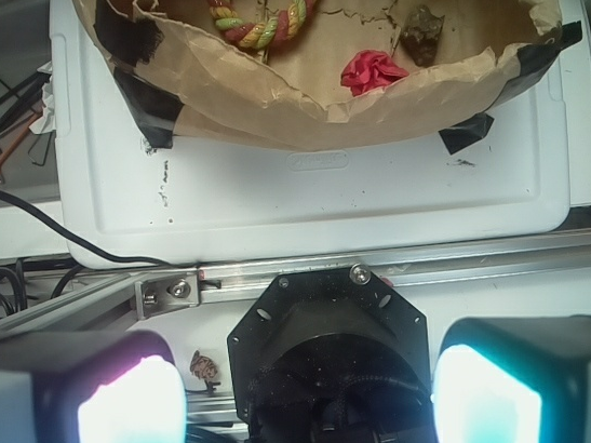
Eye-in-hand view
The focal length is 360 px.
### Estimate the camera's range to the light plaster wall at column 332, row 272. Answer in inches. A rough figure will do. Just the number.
Light plaster wall not found.

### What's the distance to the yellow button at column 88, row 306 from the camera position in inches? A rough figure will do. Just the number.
Can't see any yellow button.

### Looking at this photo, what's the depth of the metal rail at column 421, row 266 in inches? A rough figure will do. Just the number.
12

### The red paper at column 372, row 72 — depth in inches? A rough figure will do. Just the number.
10

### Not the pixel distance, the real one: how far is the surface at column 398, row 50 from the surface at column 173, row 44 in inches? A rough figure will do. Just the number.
8

